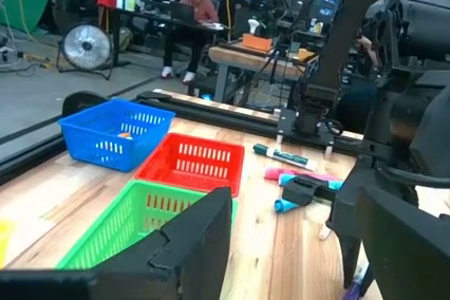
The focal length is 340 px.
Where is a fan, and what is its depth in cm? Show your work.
Pixel: (85, 49)
Edge pixels: (60, 45), (111, 54)
Apparent size = √((111 - 60)² + (54 - 45)²) = 52 px
Actual size ≈ 52.4 cm
Distance from the camera = focal length · actual size / apparent size = 340 · 52.4 / 52 = 342.6 cm
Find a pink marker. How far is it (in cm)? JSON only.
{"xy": [272, 172], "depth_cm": 55.9}
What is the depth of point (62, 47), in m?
3.550
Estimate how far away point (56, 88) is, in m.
3.330
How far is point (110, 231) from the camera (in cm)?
30.4
